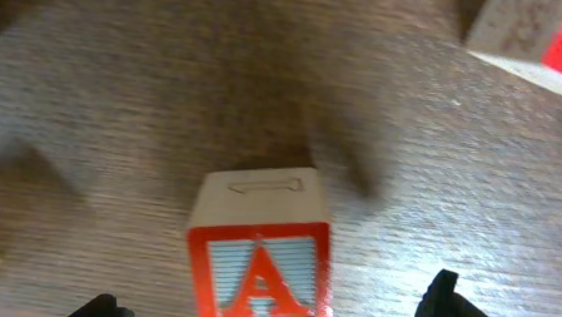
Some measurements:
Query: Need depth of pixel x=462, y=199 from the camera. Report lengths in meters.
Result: 0.12 m
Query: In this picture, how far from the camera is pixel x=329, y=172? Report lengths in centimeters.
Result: 11 cm
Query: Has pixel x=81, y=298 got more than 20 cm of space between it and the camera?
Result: No
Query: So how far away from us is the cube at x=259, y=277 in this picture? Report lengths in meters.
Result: 0.09 m
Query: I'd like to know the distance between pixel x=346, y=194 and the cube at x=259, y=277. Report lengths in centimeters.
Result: 4 cm
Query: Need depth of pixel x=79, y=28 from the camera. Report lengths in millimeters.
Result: 97 mm
